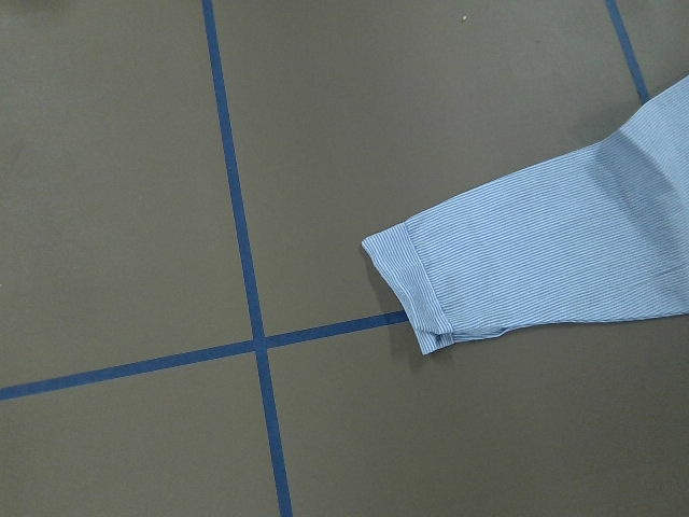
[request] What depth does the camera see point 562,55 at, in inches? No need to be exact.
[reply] 19
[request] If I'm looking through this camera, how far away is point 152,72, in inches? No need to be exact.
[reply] 19
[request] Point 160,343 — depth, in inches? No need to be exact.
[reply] 17
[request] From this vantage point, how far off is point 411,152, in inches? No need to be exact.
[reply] 18
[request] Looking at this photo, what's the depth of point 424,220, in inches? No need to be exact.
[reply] 18
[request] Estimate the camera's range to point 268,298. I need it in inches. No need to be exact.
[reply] 17
